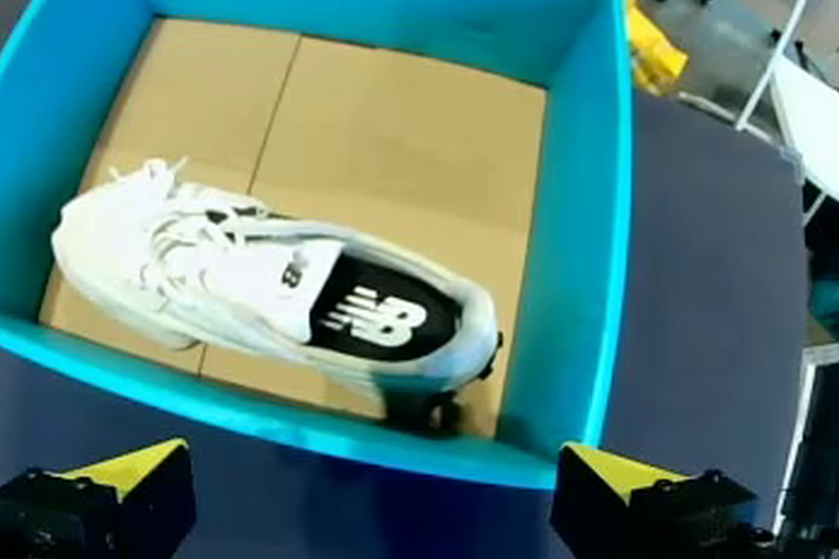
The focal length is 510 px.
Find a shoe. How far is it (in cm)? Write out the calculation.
Position in the image: (187, 262)
Edges: (253, 351), (301, 221)
Size in pixels = √((301 - 253)² + (351 - 221)²) = 139 px
Actual size ≈ 6.9 cm
Distance from the camera = focal length × actual size / size in pixels = 510 × 6.9 / 139 = 25.3 cm
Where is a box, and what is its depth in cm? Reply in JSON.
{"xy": [504, 10], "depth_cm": 32.0}
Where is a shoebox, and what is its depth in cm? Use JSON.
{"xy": [467, 56], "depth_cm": 38.2}
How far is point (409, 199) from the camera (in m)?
0.37
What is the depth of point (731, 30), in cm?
143.8
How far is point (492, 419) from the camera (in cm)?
33.9
